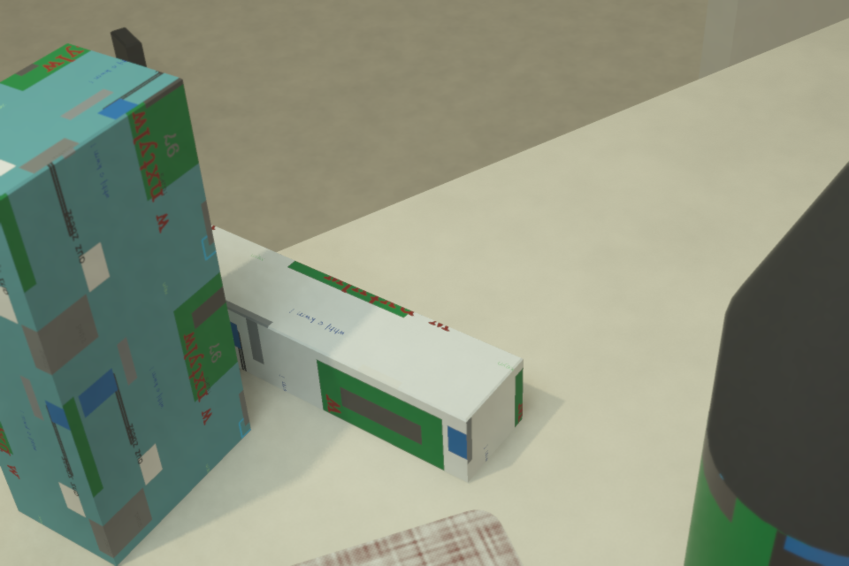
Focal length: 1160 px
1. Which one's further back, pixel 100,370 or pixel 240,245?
pixel 240,245
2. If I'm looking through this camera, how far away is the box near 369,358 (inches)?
19.9
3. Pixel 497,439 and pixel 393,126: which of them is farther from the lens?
pixel 393,126
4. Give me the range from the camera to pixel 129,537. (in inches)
18.6
